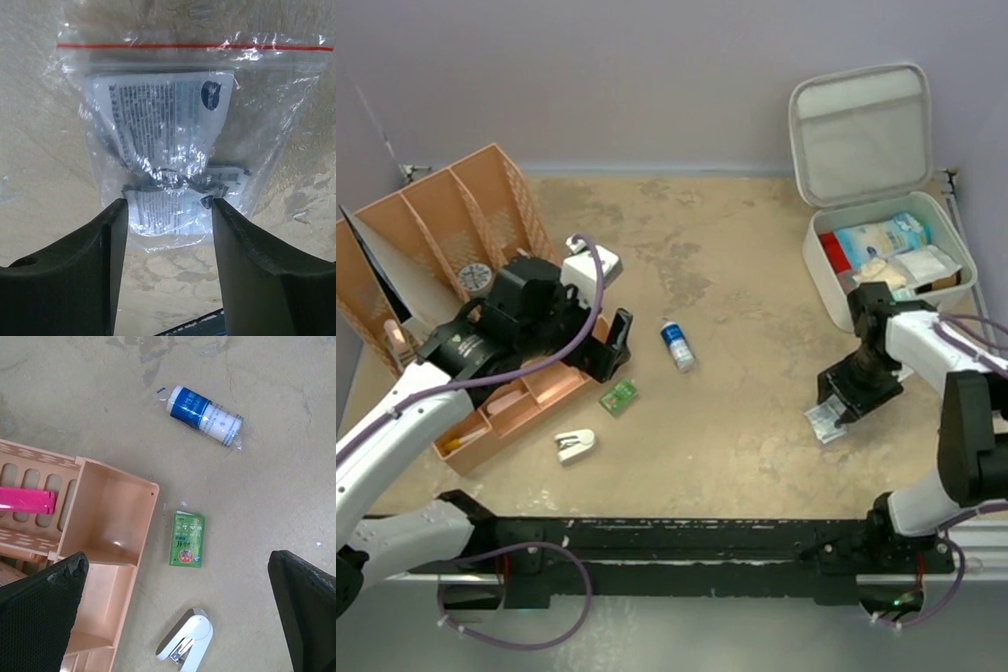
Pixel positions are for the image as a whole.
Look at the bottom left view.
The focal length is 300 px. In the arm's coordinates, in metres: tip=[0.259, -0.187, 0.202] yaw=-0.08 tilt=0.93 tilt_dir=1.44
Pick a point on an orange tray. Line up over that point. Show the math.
Orange tray: pixel (108, 518)
Spot straight below the gripper: (179, 545)
Offset right in the image ~ -0.077 m
Offset up in the image ~ 0.029 m
Image right, in the arm's axes = (cos(yaw), sin(yaw)) = (cos(-0.08), sin(-0.08)) = (0.997, -0.080)
Image up, in the arm's axes = (-sin(yaw), cos(yaw)) = (0.080, 0.997)
Move = offset right * image right + offset up * image up = -0.077 * (0.997, -0.080) + 0.029 * (0.080, 0.997) = (-0.074, 0.035) m
Goal = tip + move = (0.259, -0.187) + (-0.074, 0.035) = (0.185, -0.152) m
Length of the move = sqrt((-0.074)**2 + 0.035**2) = 0.082 m
Already lined up (within 0.02 m)? 0.082 >= 0.02, so no
